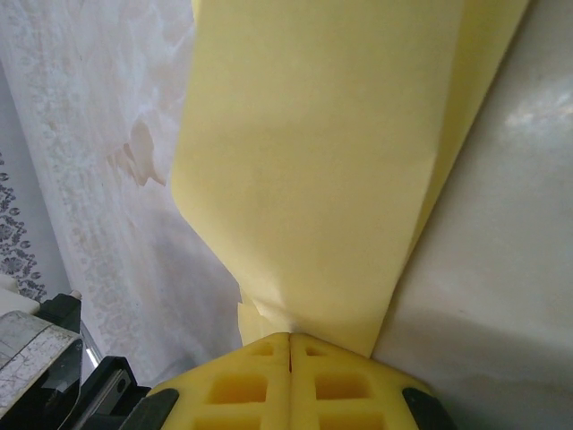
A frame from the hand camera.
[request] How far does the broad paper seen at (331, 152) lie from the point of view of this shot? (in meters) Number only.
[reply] 0.063
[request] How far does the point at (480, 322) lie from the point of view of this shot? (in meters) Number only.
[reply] 0.054
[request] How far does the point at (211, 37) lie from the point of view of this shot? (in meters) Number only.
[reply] 0.079
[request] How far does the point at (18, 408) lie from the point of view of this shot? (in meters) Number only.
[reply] 0.090
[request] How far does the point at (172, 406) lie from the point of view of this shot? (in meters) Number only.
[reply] 0.059
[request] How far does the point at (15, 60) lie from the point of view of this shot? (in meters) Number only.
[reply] 0.380
